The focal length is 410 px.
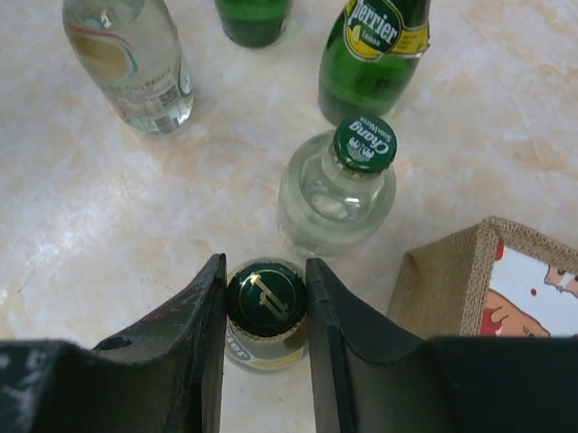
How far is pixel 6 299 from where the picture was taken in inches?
11.93

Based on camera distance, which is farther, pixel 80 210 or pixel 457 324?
pixel 80 210

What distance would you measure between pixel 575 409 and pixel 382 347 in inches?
1.62

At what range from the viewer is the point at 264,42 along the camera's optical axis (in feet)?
1.169

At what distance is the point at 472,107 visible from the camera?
36.7cm

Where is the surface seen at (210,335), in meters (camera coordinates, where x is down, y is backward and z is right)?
(0.023, -0.079, -0.015)

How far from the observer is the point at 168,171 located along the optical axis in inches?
13.17

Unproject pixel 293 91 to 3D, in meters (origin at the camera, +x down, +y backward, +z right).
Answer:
(-0.111, -0.359, 0.004)

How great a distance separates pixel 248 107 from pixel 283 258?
135 millimetres

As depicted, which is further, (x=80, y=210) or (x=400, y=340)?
(x=80, y=210)

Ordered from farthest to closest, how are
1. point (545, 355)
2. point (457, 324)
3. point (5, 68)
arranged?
1. point (5, 68)
2. point (457, 324)
3. point (545, 355)

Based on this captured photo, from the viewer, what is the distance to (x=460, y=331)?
192 mm

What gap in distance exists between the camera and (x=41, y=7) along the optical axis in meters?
0.362

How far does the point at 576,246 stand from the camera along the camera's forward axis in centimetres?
34.3

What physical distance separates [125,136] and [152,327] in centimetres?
29.3

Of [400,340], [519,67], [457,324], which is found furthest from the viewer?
[519,67]

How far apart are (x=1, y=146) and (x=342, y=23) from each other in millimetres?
289

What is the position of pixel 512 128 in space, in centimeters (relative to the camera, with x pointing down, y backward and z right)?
(-7.9, -36.4, 20.0)

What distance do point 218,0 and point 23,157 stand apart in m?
0.205

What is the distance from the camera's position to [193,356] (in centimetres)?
6.4

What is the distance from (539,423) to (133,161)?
343 millimetres

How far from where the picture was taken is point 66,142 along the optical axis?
33.4 centimetres
